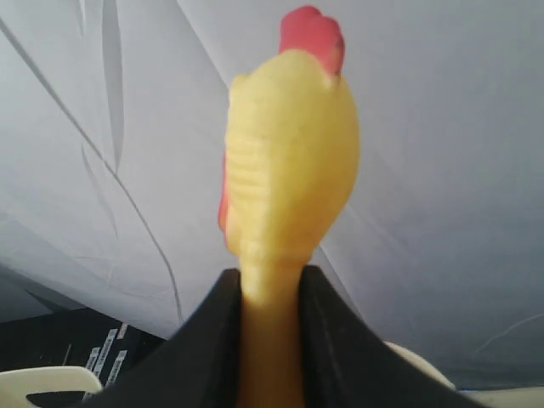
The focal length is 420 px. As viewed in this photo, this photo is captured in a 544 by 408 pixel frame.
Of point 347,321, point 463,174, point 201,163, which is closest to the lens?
point 347,321

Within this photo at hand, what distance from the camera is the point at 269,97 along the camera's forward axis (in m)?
0.099

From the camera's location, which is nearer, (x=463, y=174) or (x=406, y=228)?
(x=463, y=174)

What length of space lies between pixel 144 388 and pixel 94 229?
0.445 meters

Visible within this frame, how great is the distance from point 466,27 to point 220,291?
0.811 feet

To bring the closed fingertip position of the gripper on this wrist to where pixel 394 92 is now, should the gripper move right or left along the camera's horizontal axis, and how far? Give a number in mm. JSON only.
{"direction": "right", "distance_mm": 90}

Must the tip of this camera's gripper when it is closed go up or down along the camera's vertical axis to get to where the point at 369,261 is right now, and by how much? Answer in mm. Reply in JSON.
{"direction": "down", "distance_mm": 45}

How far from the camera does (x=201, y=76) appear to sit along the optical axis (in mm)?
320

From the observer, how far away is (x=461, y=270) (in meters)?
0.414

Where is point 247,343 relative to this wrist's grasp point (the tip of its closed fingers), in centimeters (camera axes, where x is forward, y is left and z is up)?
(-2.4, 0.5, -0.4)

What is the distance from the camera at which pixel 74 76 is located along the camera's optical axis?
338 millimetres

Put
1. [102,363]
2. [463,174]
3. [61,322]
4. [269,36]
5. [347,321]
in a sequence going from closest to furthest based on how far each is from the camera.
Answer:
1. [347,321]
2. [269,36]
3. [463,174]
4. [102,363]
5. [61,322]

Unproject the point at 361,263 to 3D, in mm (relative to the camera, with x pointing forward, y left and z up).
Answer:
(437, -95, -80)

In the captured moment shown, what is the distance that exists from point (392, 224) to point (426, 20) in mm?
188

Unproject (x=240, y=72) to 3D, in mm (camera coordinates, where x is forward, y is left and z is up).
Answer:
(314, 23, 85)

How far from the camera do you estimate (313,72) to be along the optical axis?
10.0cm

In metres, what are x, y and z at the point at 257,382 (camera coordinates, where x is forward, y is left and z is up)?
(0.096, 0.003, -0.045)

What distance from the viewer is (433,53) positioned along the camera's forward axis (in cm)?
28.0

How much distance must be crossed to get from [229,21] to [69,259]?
38.4cm

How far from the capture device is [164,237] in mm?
461

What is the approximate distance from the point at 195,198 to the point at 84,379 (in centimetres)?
18.2

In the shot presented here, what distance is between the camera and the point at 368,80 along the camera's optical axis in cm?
30.0

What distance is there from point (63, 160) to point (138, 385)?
1.268 feet

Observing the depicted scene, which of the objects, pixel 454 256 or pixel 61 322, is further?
pixel 61 322

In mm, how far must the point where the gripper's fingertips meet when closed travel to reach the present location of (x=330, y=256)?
329

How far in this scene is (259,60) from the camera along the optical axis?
0.995ft
